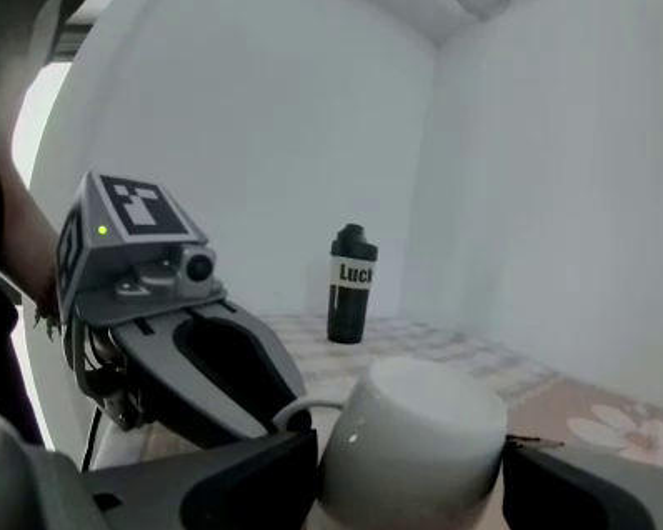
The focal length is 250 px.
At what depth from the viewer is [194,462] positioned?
0.049 m

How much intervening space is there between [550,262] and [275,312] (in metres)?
0.668

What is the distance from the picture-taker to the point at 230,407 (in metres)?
0.099

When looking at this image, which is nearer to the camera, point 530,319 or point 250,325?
point 250,325

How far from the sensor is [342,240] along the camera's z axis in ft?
1.467

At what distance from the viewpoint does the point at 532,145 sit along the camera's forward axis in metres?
0.445

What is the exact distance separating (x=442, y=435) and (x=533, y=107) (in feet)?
2.437

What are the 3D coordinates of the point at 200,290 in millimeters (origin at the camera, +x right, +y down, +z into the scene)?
(-86, 14, 165)

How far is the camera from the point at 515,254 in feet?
1.493

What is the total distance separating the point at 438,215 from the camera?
2.305 feet

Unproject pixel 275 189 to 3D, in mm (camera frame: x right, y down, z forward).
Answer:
(-148, -197, 676)

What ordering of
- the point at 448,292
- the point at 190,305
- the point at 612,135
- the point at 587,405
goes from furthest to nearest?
the point at 448,292 → the point at 612,135 → the point at 587,405 → the point at 190,305

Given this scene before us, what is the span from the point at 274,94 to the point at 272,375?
754 millimetres

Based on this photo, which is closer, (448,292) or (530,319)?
(530,319)

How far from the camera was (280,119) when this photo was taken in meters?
0.670

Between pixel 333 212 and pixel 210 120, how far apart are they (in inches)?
15.84

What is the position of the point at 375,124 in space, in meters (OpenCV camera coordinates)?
(0.118, -0.452, 0.764)

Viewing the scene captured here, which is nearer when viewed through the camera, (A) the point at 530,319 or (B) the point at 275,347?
(B) the point at 275,347

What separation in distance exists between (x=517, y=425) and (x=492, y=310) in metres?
0.369

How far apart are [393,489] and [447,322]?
63.8 centimetres

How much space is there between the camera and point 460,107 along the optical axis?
678 mm

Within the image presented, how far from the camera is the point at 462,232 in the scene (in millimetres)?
609

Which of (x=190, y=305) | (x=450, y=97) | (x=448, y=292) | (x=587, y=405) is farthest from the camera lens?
(x=450, y=97)
